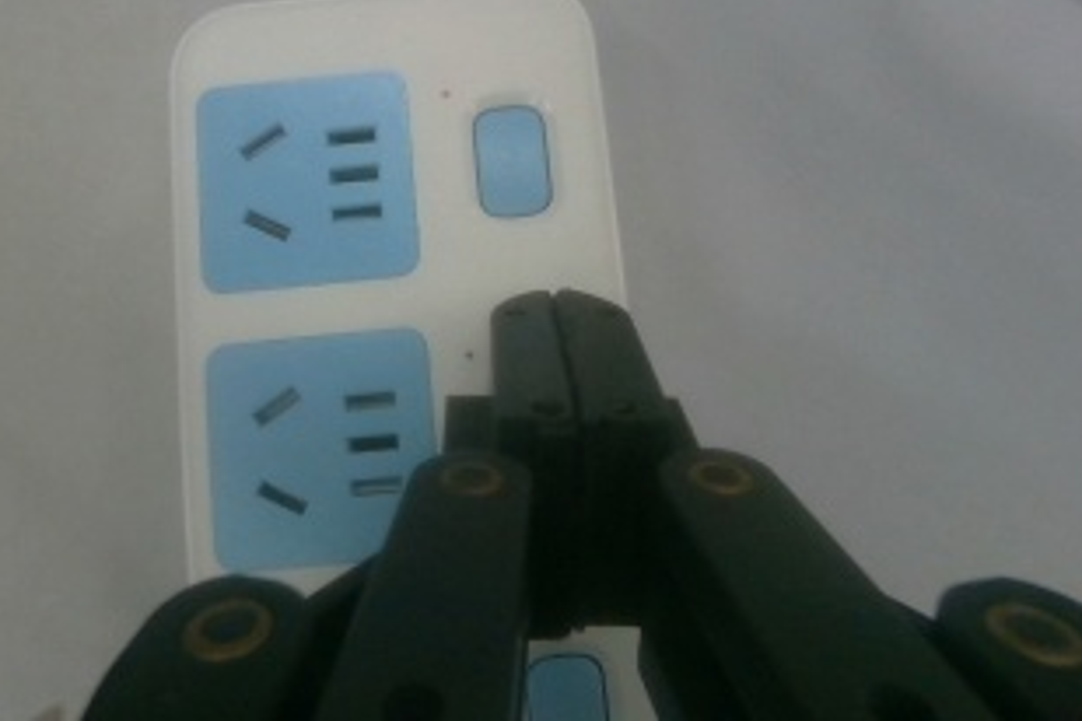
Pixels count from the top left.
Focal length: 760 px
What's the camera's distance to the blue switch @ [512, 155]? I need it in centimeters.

12.0 centimeters

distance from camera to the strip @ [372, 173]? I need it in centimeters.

12.0 centimeters

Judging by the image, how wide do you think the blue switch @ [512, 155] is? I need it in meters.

0.011 meters

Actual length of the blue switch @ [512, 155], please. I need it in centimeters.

1.8 centimeters

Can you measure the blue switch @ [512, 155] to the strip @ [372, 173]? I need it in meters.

0.022 meters

